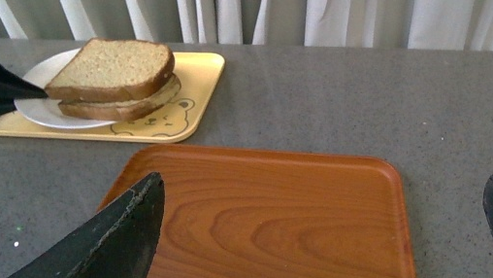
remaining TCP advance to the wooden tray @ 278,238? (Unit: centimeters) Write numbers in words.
seventeen centimetres
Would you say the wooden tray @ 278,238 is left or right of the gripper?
left
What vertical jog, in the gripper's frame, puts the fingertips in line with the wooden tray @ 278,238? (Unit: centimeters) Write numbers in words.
twenty-three centimetres down
